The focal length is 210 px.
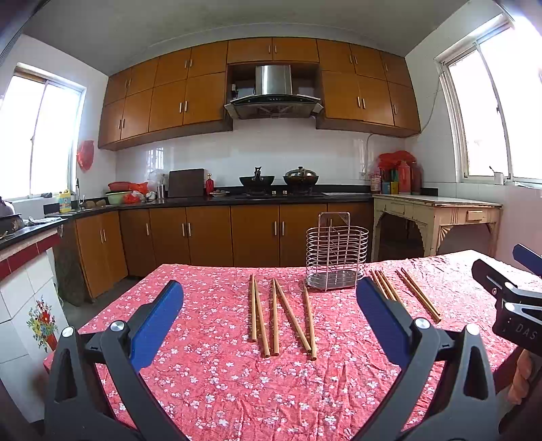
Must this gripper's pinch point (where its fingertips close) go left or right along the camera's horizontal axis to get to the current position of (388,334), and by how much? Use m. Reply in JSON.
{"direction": "right", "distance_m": 0.051}

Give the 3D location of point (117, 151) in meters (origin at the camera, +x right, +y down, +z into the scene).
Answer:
(-2.000, -0.902, 2.083)

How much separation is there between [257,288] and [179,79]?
2.127 meters

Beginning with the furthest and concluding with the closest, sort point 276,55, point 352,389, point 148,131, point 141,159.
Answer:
point 141,159 → point 148,131 → point 276,55 → point 352,389

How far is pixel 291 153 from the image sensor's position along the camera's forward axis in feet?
6.808

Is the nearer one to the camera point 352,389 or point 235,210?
point 352,389

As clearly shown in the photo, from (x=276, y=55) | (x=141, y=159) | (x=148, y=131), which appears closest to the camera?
(x=276, y=55)

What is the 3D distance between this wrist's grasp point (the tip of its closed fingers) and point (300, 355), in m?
0.202

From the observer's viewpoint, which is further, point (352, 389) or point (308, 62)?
point (308, 62)

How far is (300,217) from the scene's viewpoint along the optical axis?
1.607 meters

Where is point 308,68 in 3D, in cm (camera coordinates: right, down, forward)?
(38.4, -153.4, 167.4)

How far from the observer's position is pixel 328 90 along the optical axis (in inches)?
63.40

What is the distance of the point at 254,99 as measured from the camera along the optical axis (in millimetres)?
1572

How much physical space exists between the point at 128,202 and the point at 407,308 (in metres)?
2.380

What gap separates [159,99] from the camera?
5.366 feet

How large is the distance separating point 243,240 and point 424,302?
1.422 m

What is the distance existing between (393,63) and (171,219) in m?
2.802

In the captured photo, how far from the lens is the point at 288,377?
210 millimetres

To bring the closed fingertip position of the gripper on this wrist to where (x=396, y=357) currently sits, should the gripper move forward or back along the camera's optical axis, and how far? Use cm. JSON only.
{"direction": "back", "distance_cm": 7.2}

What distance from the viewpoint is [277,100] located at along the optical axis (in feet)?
5.195

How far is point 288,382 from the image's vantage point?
0.659 ft

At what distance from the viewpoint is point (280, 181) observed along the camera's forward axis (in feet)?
6.945

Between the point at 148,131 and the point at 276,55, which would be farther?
the point at 148,131

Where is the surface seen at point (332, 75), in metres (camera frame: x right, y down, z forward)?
(0.594, -1.382, 1.583)

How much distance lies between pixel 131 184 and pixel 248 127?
4.748 feet

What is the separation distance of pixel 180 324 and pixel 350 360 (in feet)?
0.928

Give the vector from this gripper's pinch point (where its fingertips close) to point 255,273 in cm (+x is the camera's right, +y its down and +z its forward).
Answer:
(-4.0, 10.8, 41.9)
